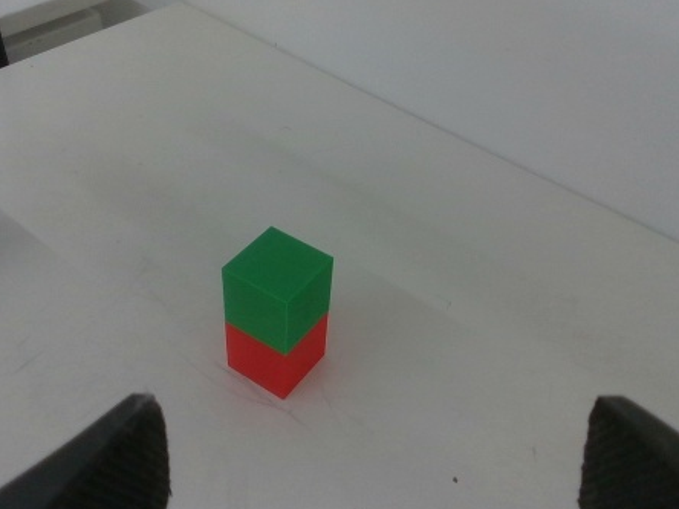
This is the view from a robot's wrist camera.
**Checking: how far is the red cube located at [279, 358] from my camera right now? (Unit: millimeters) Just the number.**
450

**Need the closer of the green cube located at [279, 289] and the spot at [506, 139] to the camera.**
green cube located at [279, 289]

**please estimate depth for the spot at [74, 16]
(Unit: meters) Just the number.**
0.916

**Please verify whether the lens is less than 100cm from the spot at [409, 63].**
Yes.

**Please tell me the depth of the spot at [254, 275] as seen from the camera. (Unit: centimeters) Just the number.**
42.1

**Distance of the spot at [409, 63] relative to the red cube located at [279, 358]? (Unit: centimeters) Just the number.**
40.2

